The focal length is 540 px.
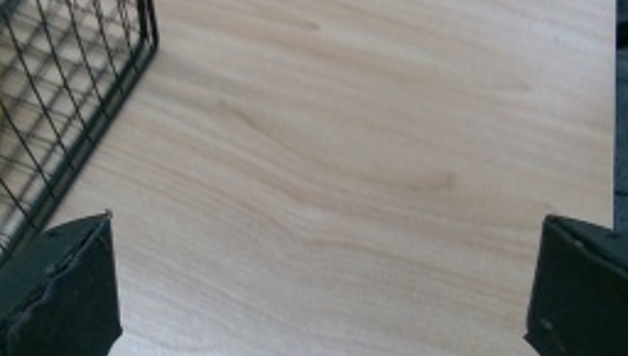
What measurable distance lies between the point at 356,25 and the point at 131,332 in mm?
165

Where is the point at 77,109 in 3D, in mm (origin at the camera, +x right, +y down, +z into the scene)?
(-91, -26, 200)

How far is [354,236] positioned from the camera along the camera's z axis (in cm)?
19.0

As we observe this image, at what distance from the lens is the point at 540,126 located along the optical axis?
0.753 ft

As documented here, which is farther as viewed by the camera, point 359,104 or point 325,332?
point 359,104

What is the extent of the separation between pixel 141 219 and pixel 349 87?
102 mm

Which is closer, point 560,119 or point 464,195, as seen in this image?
point 464,195

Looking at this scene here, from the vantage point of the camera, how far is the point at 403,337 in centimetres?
17.3

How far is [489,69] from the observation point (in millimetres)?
244

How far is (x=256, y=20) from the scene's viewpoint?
243 millimetres

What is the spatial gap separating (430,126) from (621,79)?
103.9 cm

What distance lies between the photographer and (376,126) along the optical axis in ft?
0.72

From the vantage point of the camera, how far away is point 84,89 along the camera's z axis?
0.684ft

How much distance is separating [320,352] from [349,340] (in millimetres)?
11

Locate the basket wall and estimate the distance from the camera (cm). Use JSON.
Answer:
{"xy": [84, 99], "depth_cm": 20.4}

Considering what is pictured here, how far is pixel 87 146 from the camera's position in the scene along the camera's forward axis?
19.5cm

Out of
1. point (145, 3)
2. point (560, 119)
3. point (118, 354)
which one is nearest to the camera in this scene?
point (118, 354)

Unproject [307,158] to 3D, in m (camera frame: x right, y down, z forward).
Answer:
(-0.003, -0.007, 0.206)
